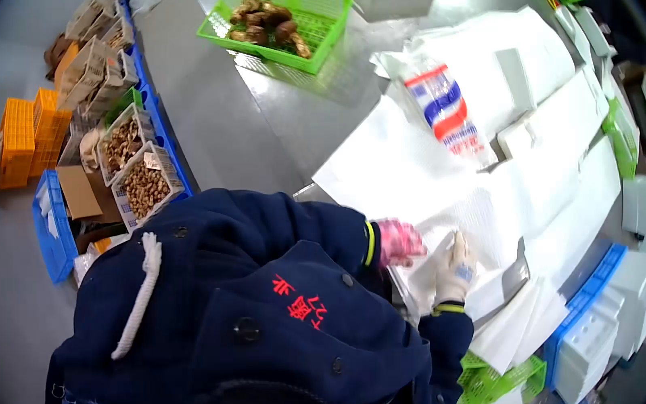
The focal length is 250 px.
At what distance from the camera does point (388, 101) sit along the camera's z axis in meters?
0.535

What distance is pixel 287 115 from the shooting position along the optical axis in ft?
1.846

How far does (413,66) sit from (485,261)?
0.473 metres

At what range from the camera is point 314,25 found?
0.530m

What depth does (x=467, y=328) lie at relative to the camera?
0.364 meters

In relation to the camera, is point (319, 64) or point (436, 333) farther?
point (319, 64)

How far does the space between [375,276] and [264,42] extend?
0.634m

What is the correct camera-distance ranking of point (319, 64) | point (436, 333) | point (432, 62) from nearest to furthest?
point (436, 333) < point (432, 62) < point (319, 64)

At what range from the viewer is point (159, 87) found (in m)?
1.478

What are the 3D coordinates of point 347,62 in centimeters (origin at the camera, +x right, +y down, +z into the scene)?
(6.3, -34.5, 54.3)

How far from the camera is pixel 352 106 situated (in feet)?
1.798

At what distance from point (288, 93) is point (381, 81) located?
0.228m

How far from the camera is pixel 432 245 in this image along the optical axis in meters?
0.507

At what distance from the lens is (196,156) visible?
1.418 metres

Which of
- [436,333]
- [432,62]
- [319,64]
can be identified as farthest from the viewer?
[319,64]

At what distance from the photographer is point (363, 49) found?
0.535 metres

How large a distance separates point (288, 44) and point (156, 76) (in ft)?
5.523

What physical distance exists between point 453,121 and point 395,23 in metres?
0.322

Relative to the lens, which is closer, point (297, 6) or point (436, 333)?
point (436, 333)

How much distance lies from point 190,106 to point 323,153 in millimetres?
1362

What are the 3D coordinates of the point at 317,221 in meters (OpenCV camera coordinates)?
(-0.008, 0.029, 0.365)

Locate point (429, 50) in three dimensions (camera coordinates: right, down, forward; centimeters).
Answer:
(25.4, -36.0, 46.7)

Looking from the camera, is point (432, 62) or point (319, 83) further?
point (319, 83)
